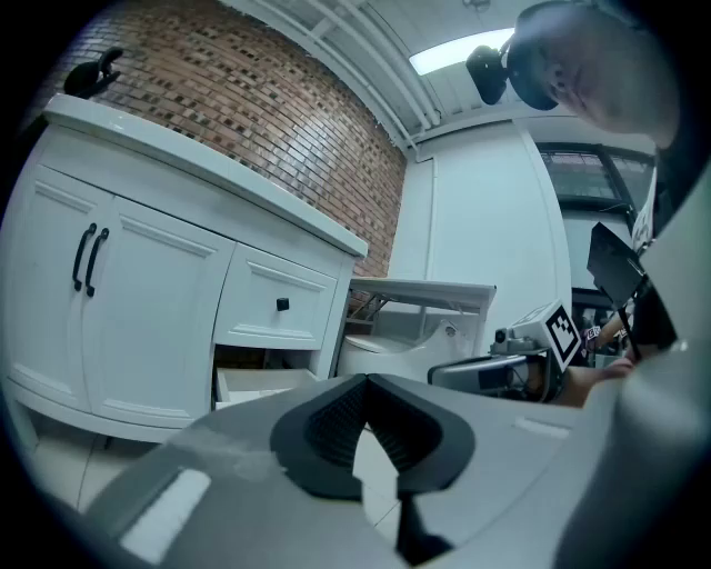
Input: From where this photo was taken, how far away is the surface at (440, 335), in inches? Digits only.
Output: 26.0
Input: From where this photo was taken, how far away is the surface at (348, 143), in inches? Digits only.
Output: 39.6
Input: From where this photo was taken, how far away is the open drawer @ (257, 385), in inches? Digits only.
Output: 14.9
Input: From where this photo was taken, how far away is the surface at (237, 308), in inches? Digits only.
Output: 12.6
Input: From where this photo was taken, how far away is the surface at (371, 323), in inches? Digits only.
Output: 48.0
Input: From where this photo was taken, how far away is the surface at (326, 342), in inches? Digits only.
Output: 19.2
